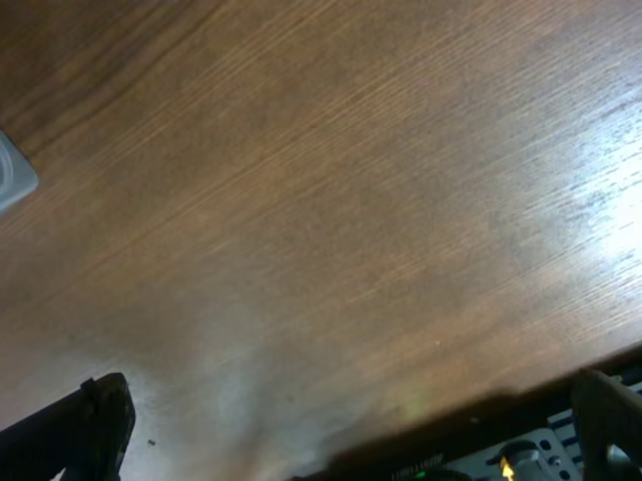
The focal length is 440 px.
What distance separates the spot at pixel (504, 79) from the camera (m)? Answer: 0.221 meters
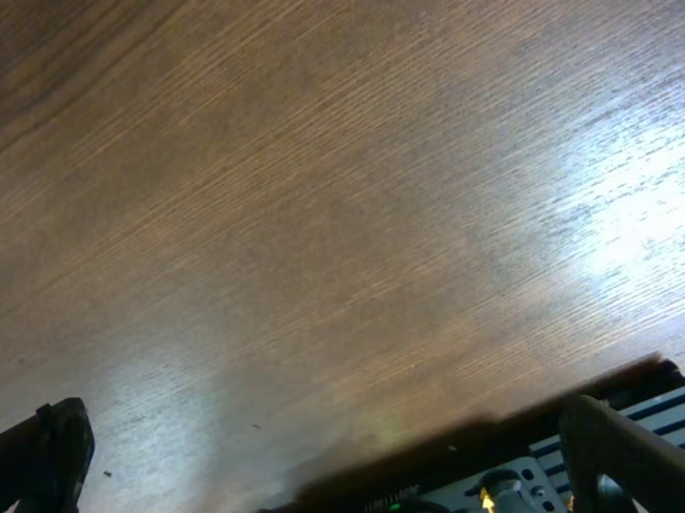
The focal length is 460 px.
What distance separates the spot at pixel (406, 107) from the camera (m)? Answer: 0.234 meters
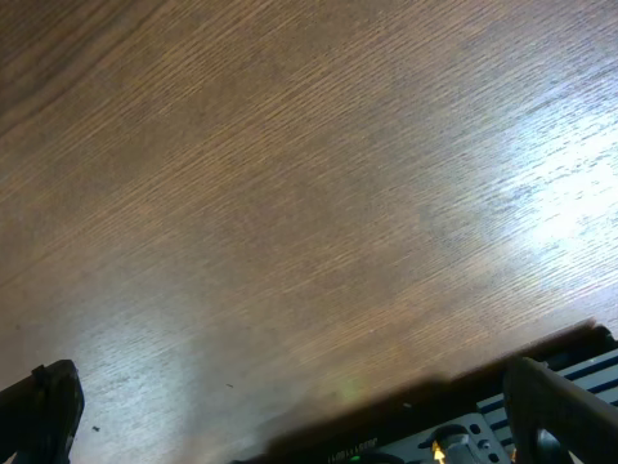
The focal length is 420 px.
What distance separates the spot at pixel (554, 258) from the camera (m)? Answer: 0.277 meters
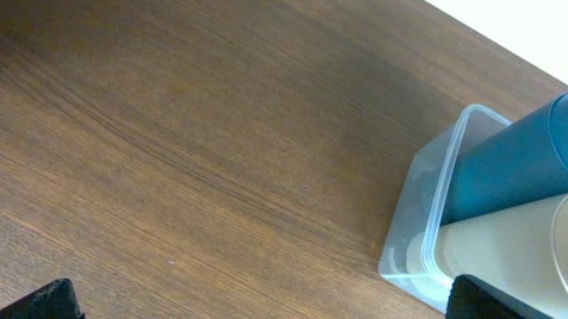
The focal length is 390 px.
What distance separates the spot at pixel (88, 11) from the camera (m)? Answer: 0.408 meters
